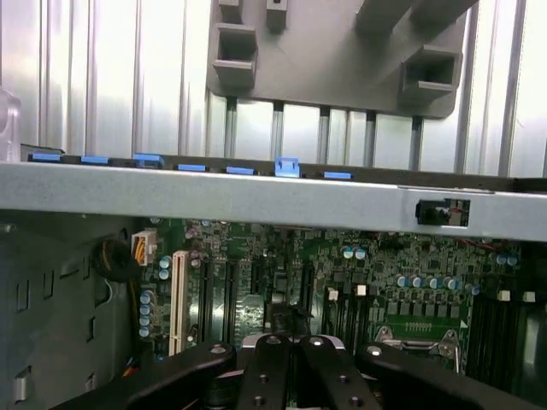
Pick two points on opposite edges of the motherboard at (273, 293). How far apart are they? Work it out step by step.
True size ≈ 27.4 cm
Opposite edges: (141, 288), (473, 301)
Apparent size = √((473 − 141)² + (301 − 288)²) = 332 px
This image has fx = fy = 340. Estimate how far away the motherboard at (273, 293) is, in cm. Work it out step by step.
Distance from the camera = focal length × true size ÷ apparent size = 340 × 27.4 ÷ 332 = 28.1 cm
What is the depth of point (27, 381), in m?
0.158
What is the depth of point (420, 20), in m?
0.274
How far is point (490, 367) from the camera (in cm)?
27.8
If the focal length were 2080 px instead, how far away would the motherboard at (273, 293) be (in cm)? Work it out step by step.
Distance from the camera = focal length × true size ÷ apparent size = 2080 × 27.4 ÷ 332 = 171.7 cm
